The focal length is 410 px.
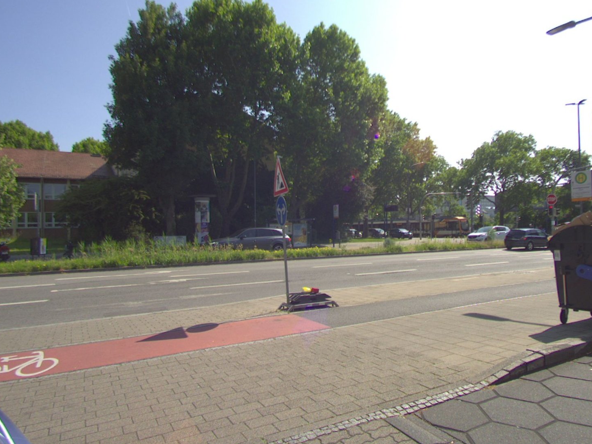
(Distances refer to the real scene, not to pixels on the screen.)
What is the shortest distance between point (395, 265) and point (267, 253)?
6.52 meters

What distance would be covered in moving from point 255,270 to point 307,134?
20.9 m

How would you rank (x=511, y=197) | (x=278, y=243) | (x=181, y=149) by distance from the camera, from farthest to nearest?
(x=511, y=197), (x=181, y=149), (x=278, y=243)

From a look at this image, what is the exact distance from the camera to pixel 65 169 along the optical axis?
58601mm

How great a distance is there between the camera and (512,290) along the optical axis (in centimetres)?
879

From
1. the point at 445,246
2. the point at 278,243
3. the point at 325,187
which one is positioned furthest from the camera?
the point at 325,187

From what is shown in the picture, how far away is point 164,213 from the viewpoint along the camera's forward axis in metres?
34.6

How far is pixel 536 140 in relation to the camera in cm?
7217

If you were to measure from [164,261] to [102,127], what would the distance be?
18.2 metres

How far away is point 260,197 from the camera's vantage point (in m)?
45.1

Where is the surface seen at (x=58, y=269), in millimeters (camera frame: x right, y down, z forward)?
(-8969, 1749, 16026)

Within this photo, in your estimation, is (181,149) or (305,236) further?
(305,236)

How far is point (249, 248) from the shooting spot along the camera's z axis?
20.7 metres

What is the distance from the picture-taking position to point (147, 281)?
13067 millimetres

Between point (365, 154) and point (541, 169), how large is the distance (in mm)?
45297

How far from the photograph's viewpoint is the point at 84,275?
587 inches

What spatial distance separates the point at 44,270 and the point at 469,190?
70438 millimetres

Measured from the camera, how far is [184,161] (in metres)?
30.6

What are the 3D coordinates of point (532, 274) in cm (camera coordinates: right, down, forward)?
(712, 154, 1184)

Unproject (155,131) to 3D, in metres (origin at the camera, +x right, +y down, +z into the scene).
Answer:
(-9.92, -6.24, 29.65)

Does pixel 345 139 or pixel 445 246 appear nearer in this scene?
pixel 445 246

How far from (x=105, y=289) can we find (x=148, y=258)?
20.3ft

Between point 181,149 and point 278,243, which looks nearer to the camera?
point 278,243
